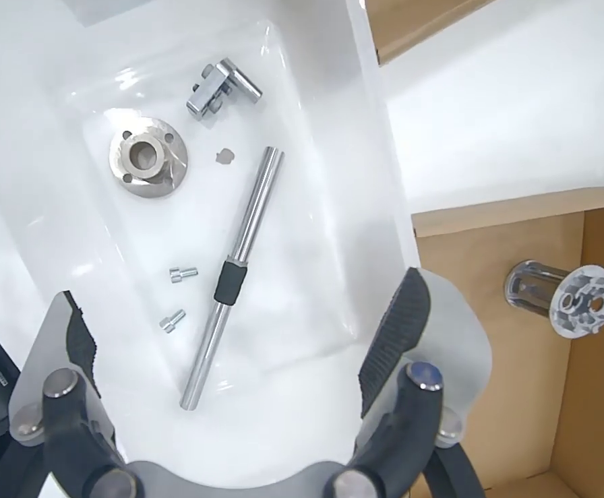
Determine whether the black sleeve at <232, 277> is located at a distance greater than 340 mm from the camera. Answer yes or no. no
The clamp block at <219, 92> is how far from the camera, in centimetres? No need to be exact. approx. 23 cm
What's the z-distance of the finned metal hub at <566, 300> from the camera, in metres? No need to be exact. approx. 0.28 m
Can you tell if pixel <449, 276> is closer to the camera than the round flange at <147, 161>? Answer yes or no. no
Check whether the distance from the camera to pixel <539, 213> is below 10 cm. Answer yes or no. no
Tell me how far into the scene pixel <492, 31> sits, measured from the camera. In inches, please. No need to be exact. approx. 11 in
